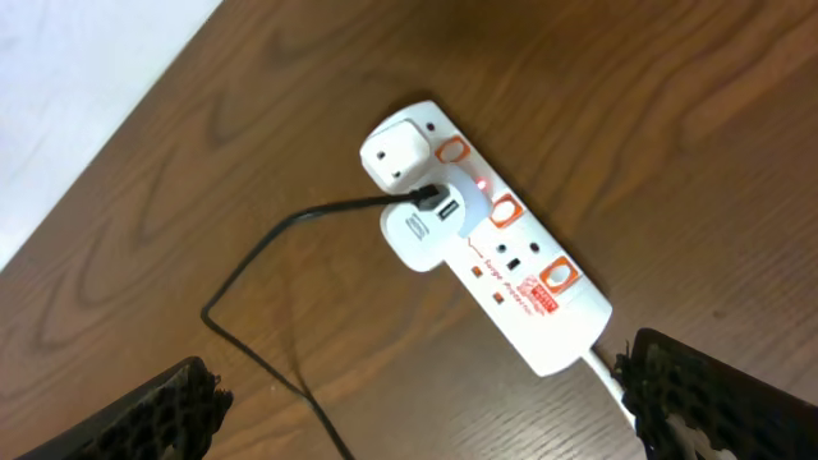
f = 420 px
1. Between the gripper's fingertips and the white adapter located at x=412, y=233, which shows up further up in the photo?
the white adapter located at x=412, y=233
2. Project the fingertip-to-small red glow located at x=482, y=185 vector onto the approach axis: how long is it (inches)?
around 7.7 inches
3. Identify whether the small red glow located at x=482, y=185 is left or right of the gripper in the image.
right
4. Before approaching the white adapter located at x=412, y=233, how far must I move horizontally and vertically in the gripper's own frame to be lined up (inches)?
0.1 inches to the right, 1.6 inches down
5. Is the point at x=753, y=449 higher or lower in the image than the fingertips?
lower
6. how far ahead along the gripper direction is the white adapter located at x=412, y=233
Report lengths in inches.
around 6.6 inches
